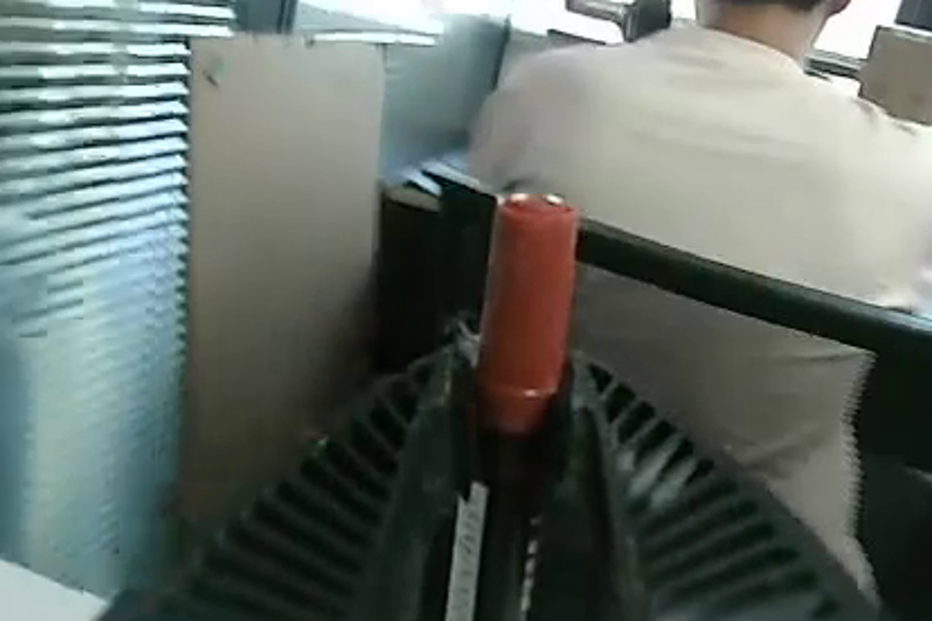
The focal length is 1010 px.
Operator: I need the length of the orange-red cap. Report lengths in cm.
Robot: 3.1
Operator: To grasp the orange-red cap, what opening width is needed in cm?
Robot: 1.1
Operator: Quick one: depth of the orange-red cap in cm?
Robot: 13.0
